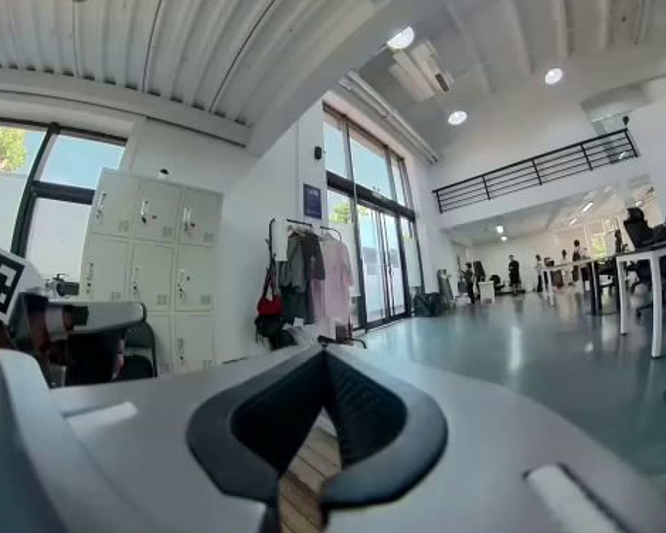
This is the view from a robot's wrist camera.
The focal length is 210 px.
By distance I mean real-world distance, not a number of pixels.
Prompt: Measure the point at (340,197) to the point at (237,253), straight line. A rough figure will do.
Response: ~225 centimeters

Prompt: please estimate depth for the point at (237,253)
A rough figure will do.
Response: The camera is 197 centimeters from the point at (237,253).

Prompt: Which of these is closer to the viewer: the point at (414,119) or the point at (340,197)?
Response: Looks like the point at (340,197).

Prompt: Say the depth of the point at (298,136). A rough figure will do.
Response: 268 centimeters.

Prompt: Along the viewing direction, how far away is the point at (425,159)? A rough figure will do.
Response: It's 626 centimeters away.

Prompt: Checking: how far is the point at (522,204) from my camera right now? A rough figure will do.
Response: That's 451 centimeters.

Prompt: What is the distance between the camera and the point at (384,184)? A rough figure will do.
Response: The camera is 482 centimeters from the point at (384,184).

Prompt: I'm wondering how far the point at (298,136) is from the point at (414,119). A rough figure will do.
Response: Roughly 444 centimeters.

